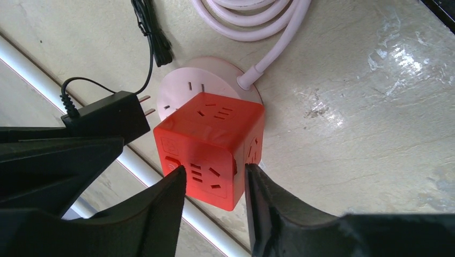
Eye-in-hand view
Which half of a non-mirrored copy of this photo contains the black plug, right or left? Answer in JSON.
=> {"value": "left"}
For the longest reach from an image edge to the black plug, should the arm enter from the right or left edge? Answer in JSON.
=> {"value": "right"}
